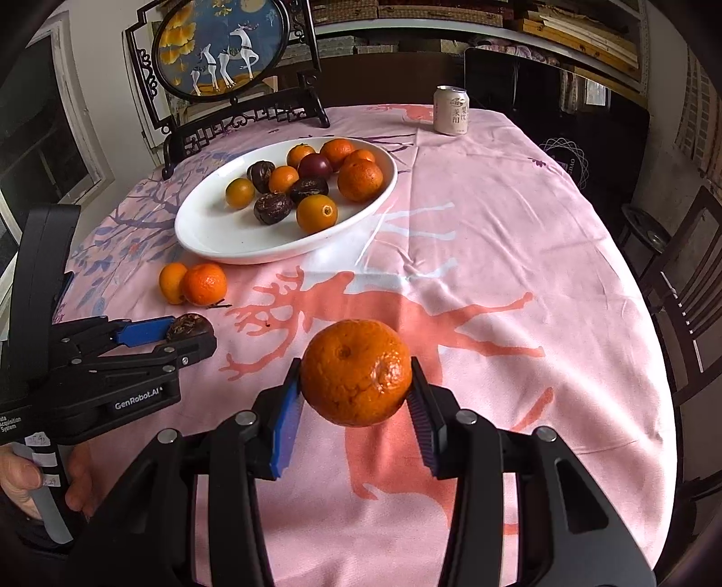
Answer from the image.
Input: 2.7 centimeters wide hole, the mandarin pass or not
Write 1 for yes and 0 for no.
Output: 0
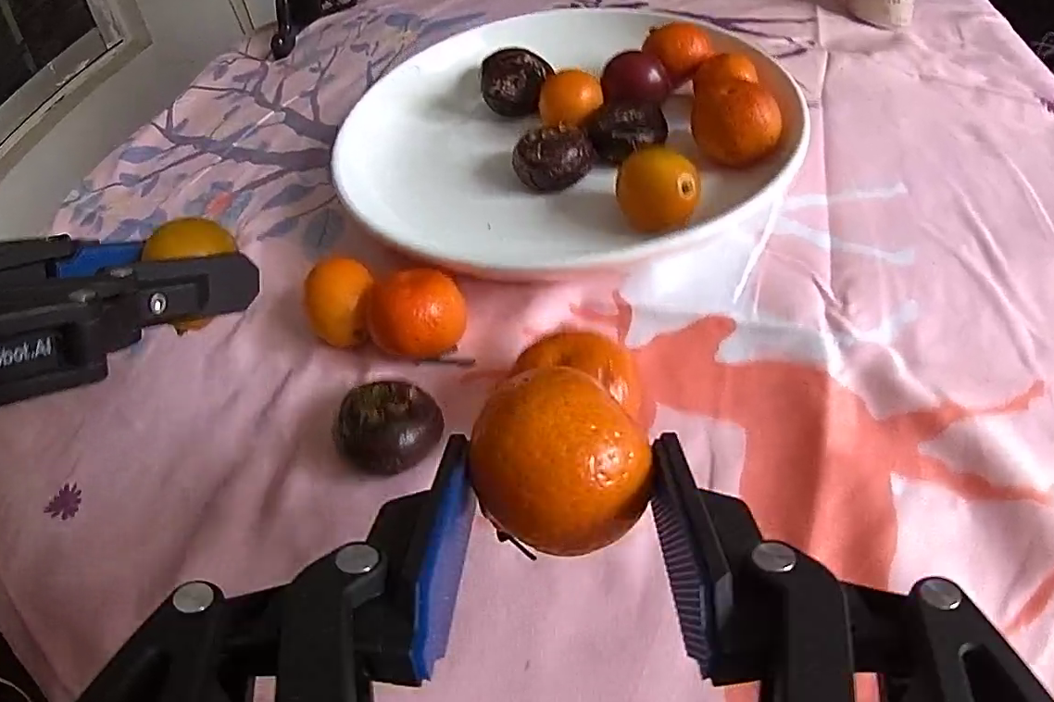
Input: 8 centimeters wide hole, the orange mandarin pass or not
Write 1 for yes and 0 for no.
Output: 1
